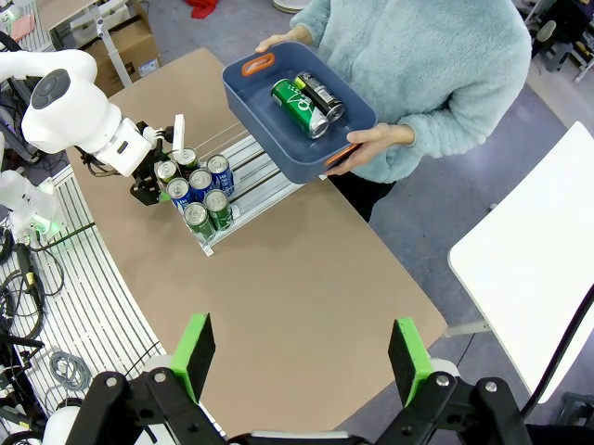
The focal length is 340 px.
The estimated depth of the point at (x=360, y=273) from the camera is 810mm.
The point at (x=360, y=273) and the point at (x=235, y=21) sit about 2417mm from each other.
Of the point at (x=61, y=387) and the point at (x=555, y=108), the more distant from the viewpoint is the point at (x=555, y=108).
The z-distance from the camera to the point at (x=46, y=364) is 777mm.
